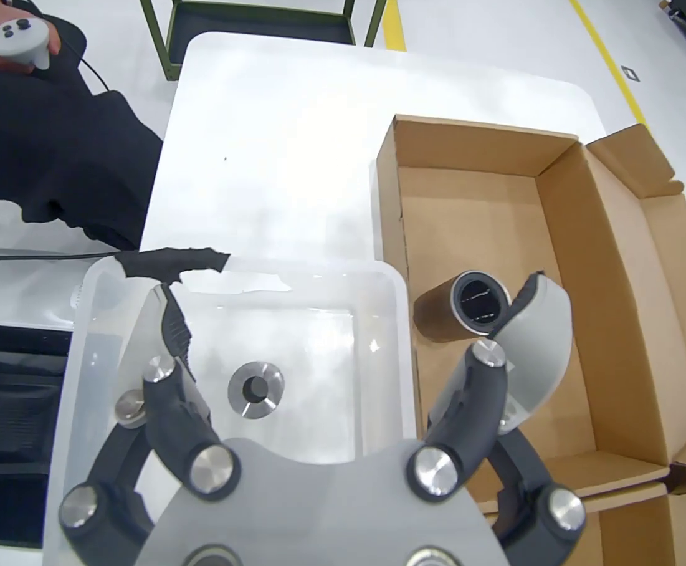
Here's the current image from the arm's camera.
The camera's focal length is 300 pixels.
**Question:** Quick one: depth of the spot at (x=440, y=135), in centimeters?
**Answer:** 29.0 centimeters.

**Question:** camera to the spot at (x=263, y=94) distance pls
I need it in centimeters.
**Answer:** 33.8 centimeters.

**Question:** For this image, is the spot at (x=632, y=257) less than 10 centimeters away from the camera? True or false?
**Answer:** False.

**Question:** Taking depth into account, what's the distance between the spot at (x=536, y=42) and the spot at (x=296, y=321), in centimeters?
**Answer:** 198.1 centimeters.

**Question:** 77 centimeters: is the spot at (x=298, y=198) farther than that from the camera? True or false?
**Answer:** False.

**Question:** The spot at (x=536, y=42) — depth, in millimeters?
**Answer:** 1384 millimeters.

